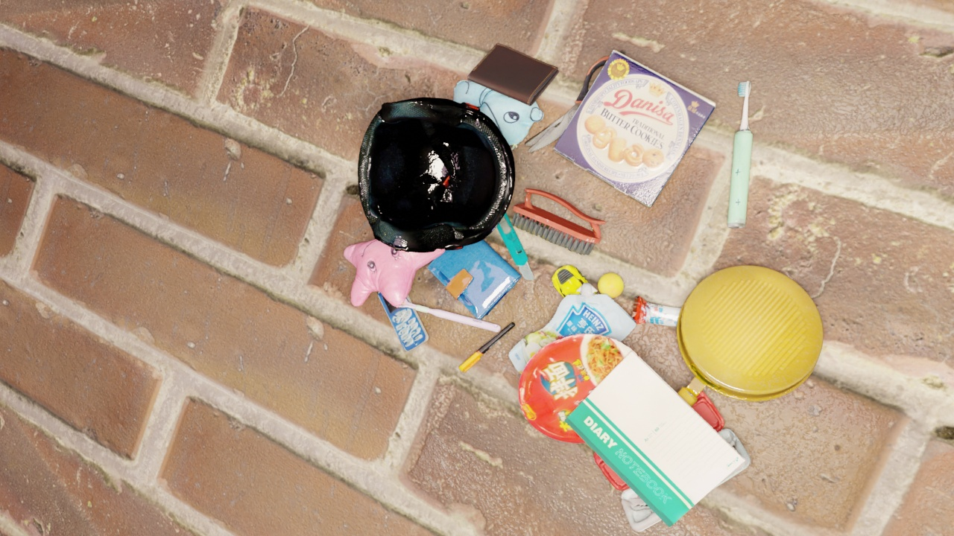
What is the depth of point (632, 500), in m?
0.988
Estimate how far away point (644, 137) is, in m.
1.042
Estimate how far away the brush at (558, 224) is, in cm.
109.7
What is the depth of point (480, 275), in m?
1.136
